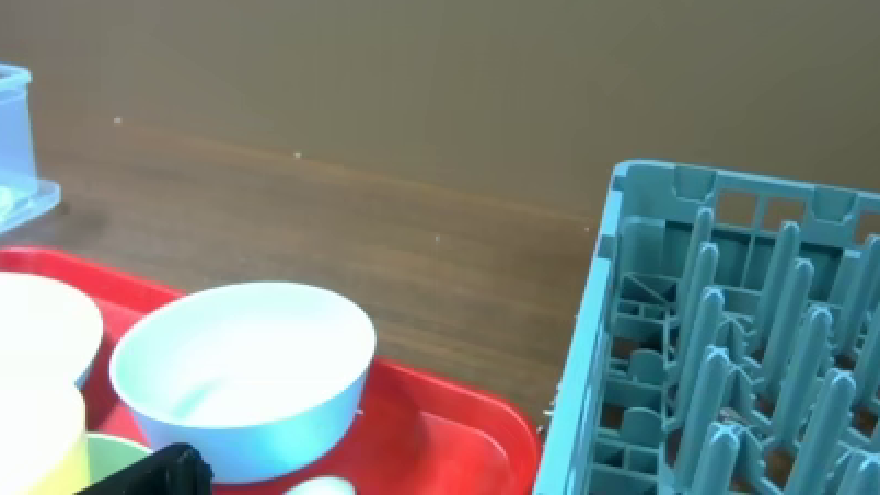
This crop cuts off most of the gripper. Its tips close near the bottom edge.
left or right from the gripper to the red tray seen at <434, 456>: left
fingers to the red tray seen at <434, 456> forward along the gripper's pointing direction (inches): 7.9
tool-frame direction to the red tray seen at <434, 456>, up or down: down
